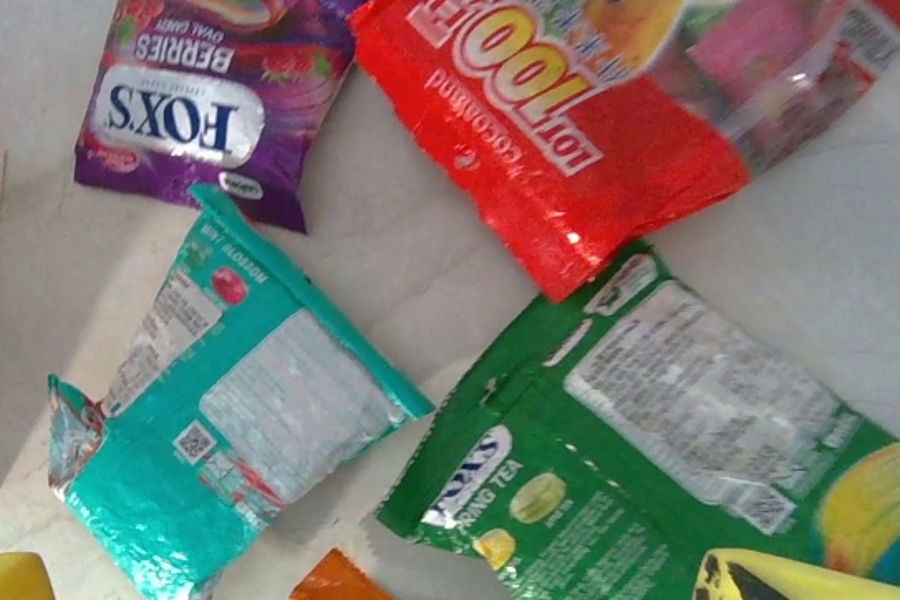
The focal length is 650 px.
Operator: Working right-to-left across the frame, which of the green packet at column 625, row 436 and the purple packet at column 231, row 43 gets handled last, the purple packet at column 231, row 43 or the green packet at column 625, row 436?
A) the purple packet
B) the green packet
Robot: A
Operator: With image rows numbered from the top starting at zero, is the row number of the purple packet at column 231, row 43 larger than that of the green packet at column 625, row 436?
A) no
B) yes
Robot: A
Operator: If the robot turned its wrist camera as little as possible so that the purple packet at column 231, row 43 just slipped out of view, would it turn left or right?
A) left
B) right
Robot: B
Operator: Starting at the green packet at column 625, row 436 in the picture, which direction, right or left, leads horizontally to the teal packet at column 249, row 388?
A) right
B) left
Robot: B
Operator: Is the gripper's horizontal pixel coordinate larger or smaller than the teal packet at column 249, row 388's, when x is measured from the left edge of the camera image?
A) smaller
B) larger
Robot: B
